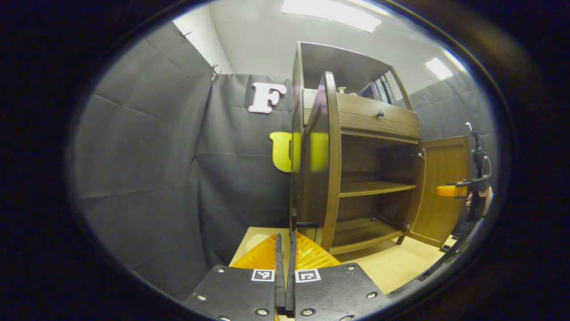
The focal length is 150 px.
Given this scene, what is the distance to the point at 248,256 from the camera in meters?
0.076

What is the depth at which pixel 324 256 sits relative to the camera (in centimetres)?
7.2

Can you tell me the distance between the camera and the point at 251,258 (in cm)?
7.4

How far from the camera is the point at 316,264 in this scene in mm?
63
